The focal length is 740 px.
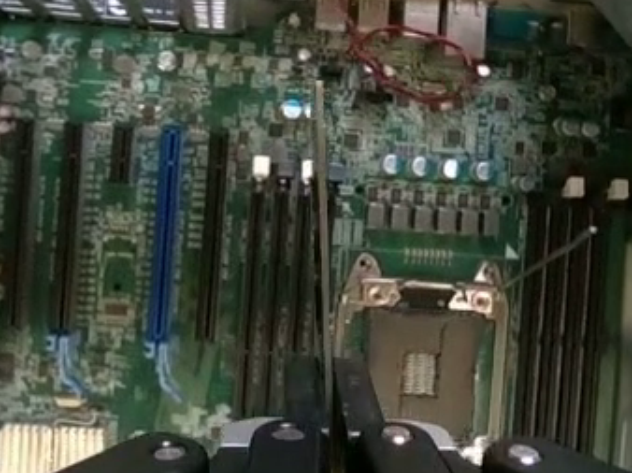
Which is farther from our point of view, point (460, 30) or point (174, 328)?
point (174, 328)

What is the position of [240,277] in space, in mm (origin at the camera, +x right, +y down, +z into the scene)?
(-34, 18, 328)

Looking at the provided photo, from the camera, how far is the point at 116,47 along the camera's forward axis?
0.315 m

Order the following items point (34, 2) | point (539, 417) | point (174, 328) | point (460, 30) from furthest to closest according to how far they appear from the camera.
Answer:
point (539, 417), point (174, 328), point (460, 30), point (34, 2)

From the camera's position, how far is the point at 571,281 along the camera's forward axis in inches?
13.61

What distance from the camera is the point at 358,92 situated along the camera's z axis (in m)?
0.328

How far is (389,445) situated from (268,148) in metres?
0.225

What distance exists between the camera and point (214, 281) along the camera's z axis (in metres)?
0.317

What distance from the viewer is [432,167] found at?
335mm

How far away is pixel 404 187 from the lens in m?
0.334

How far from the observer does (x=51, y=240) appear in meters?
0.316

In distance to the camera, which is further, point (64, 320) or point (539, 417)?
point (539, 417)

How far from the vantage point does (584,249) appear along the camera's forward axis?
0.345m

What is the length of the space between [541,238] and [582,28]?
3.70 inches

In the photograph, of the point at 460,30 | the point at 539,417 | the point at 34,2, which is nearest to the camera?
the point at 34,2

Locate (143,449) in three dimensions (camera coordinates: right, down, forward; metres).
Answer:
(-0.025, 0.030, 0.106)

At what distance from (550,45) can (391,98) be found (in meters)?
0.081

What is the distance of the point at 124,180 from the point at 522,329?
19.1 cm

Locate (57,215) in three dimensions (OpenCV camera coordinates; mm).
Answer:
(-113, -9, 314)

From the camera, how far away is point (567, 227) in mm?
343

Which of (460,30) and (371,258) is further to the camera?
(371,258)

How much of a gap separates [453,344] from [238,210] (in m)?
0.114

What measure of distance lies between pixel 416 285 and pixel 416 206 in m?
0.035
